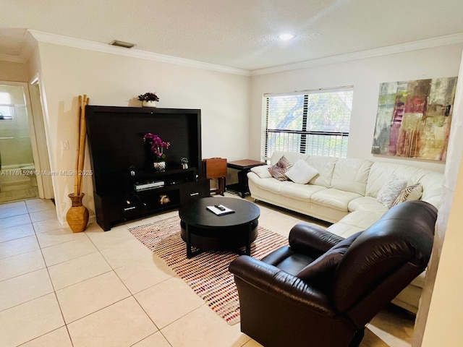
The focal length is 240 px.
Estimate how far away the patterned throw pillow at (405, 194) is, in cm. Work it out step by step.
Opposite edges: (393, 201), (422, 194)
Actual size ≈ 33.0 cm
Size in the image = √((422 − 393)² + (201 − 194)²) = 30 px
Depth = focal length × actual size / size in the image = 240 × 33.0 / 30 = 264.0 cm
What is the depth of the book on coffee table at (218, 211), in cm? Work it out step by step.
Opposite edges: (206, 207), (234, 212)
Actual size ≈ 34.2 cm
Size in the image = √((234 − 206)² + (212 − 207)²) = 28 px
Depth = focal length × actual size / size in the image = 240 × 34.2 / 28 = 293.1 cm
